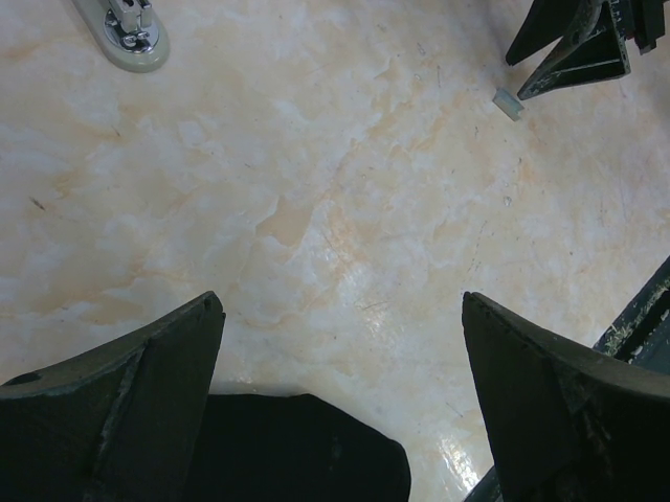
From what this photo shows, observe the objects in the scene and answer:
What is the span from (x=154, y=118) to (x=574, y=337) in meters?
0.38

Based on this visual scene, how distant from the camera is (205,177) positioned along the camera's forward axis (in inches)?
9.77

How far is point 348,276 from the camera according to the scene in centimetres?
28.1

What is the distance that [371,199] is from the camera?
295 mm

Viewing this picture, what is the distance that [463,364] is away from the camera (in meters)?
0.32

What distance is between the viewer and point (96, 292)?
217 millimetres

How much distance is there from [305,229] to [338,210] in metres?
0.03

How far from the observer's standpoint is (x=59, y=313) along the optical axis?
0.21m

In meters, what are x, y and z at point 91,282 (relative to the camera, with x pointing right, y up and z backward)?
(-0.133, -0.017, -0.217)

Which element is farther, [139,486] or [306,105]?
[306,105]

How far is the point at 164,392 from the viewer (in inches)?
4.03

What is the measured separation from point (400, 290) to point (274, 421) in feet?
0.41

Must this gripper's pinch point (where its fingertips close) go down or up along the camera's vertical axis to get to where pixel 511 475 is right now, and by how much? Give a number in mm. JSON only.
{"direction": "down", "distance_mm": 39}

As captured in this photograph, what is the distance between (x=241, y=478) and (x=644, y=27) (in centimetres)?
38.7

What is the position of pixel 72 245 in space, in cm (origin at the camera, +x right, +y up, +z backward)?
(-14.2, 0.3, -21.5)

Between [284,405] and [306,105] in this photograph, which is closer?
[284,405]

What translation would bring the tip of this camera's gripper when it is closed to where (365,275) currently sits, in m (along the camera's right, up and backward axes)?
(0.017, 0.002, -0.138)

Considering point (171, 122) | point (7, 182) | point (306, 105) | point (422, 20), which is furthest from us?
point (422, 20)

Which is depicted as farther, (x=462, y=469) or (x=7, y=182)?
(x=462, y=469)

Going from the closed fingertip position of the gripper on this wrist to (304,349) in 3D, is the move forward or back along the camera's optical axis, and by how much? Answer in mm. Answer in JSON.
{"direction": "forward", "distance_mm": 113}

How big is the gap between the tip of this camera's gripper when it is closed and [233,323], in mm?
119

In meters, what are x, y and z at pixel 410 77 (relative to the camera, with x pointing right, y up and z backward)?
(0.056, 0.138, -0.323)

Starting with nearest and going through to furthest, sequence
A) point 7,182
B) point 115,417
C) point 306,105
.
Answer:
point 115,417
point 7,182
point 306,105

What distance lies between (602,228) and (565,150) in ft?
0.29

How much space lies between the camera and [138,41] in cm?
23.1

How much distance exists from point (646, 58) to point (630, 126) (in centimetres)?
10.0

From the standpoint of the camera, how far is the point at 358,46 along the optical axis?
1.003 ft
